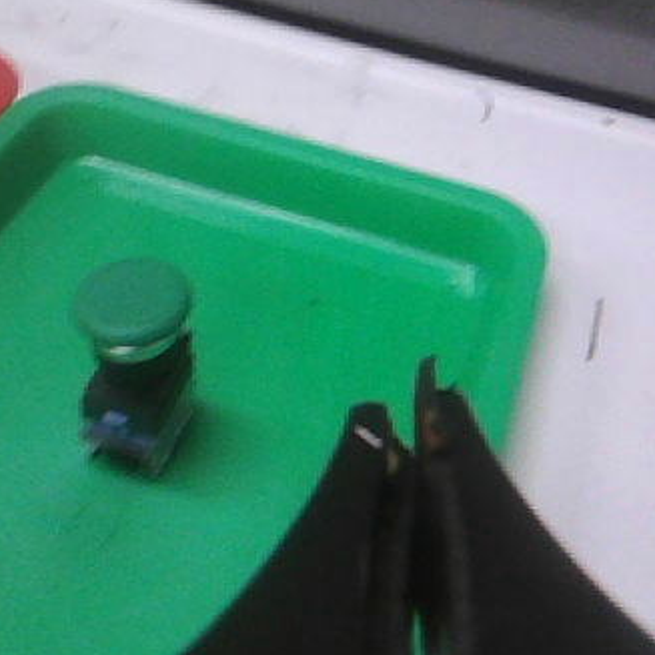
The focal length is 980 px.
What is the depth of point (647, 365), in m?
0.429
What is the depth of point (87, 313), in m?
0.316
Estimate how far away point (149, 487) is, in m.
0.356
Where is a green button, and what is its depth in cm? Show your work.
Position in the image: (133, 305)
Edges: (91, 335), (183, 274)
Size in pixels = √((183 - 91)² + (335 - 274)²) = 110 px
Actual size ≈ 3.6 cm
Depth = focal length × actual size / size in pixels = 980 × 3.6 / 110 = 32.1 cm
